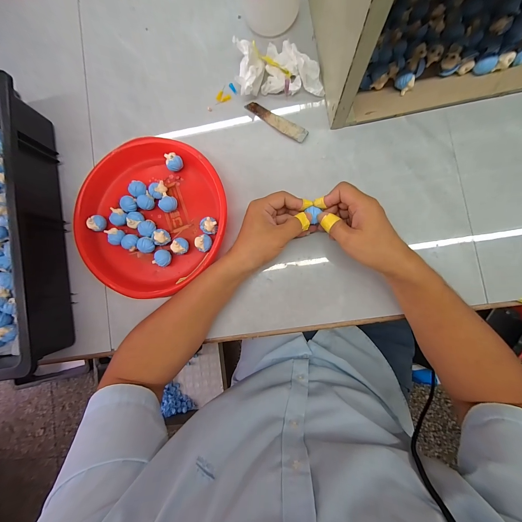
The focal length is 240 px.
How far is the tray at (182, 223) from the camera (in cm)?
39.9
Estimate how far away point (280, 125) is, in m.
0.398
